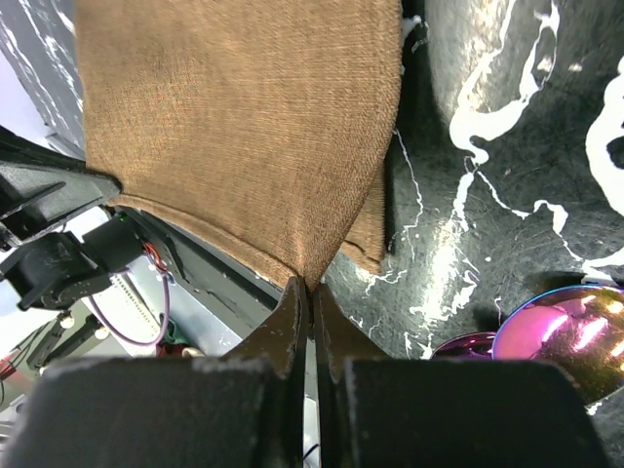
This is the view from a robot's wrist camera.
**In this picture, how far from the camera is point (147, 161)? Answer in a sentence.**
Seen from the camera, point (147, 161) lies at a depth of 25 cm.

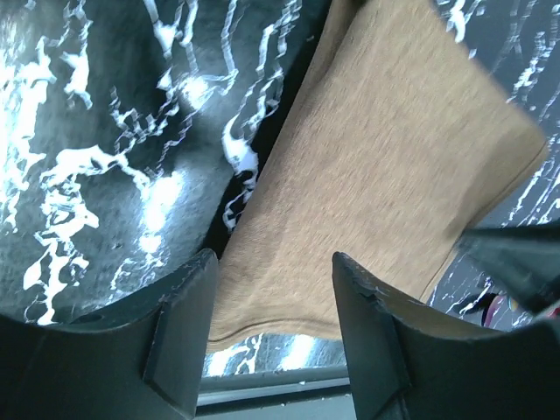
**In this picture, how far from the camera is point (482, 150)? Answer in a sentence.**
Seen from the camera, point (482, 150) lies at a depth of 28 cm.

